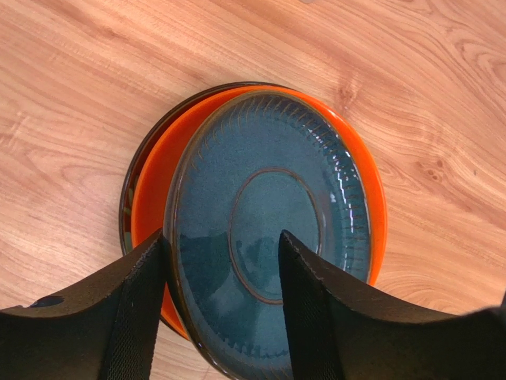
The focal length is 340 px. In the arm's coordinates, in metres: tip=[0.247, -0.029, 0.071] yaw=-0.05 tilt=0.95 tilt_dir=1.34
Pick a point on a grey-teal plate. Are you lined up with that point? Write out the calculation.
Grey-teal plate: pixel (268, 214)
Spot straight below the gripper: (219, 235)
Error right in the image: about 0.029 m
Error up in the image: about 0.009 m
Image right, in the arm's axes = (cos(yaw), sin(yaw)) = (cos(-0.05), sin(-0.05)) = (0.999, -0.050)
Image up, in the arm's axes = (-sin(yaw), cos(yaw)) = (0.050, 0.999)
Move = error right * image right + error up * image up = 0.029 * (0.999, -0.050) + 0.009 * (0.050, 0.999) = (0.029, 0.008) m
Goal = tip + move = (0.247, -0.029) + (0.029, 0.008) = (0.276, -0.021) m
Distance to move = sqrt(0.029^2 + 0.008^2) = 0.030 m
Lined up (within 0.02 m)? 0.030 >= 0.02, so no
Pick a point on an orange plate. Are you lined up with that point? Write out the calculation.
Orange plate: pixel (148, 190)
Spot straight below the gripper: (219, 235)
Error right in the image: about -0.031 m
Error up in the image: about 0.021 m
Image right, in the arm's axes = (cos(yaw), sin(yaw)) = (cos(-0.05), sin(-0.05)) = (0.999, -0.050)
Image up, in the arm's axes = (-sin(yaw), cos(yaw)) = (0.050, 0.999)
Move = error right * image right + error up * image up = -0.031 * (0.999, -0.050) + 0.021 * (0.050, 0.999) = (-0.030, 0.023) m
Goal = tip + move = (0.247, -0.029) + (-0.030, 0.023) = (0.217, -0.006) m
Distance to move = sqrt((-0.030)^2 + 0.023^2) = 0.038 m
Lined up (within 0.02 m)? 0.038 >= 0.02, so no
